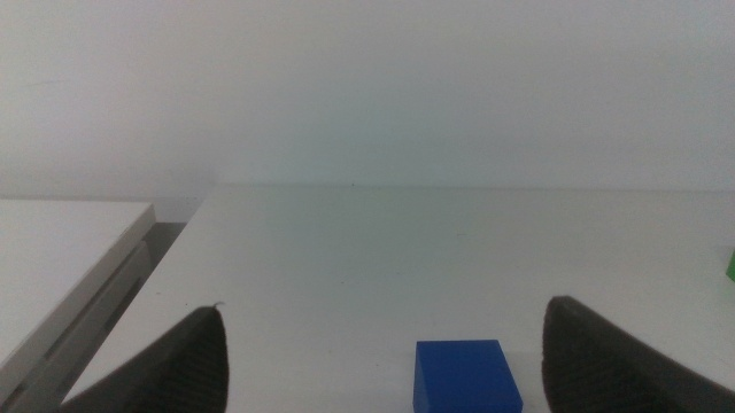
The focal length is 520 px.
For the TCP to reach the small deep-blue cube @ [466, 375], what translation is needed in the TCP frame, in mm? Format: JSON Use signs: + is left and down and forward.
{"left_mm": -52, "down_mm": 120, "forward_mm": 137}
